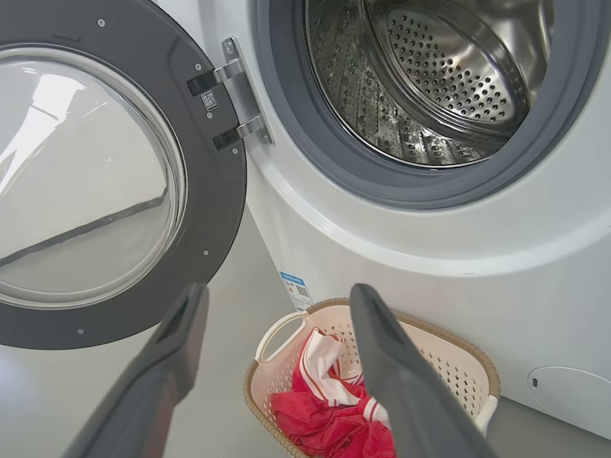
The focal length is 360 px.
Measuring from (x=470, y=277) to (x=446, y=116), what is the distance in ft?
1.126

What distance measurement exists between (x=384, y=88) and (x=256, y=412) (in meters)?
0.541

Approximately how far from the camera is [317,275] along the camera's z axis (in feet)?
1.948

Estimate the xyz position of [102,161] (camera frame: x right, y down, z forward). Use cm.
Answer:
(-23.5, -7.9, 39.0)

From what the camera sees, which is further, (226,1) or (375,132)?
(375,132)

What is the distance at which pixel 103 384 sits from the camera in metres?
0.714

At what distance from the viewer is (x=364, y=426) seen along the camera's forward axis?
0.437 m

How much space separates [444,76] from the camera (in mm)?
604

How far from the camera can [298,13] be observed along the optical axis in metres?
0.415

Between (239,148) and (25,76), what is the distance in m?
0.249

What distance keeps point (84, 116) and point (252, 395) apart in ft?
1.310

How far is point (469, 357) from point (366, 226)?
19.0cm

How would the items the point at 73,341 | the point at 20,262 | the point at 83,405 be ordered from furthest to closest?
the point at 83,405
the point at 73,341
the point at 20,262

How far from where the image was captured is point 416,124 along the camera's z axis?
62.9cm

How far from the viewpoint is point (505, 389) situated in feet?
1.506

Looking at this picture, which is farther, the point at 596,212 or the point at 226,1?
the point at 226,1

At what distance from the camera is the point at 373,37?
0.621m

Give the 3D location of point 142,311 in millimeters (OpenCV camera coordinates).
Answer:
(-231, 117, 482)

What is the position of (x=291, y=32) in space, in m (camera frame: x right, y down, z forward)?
(-0.017, -0.230, 0.419)

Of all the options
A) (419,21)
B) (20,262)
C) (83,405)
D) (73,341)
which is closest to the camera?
(20,262)

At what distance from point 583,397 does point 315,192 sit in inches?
14.58

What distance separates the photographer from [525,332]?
1.265 ft

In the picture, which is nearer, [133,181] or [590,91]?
[590,91]
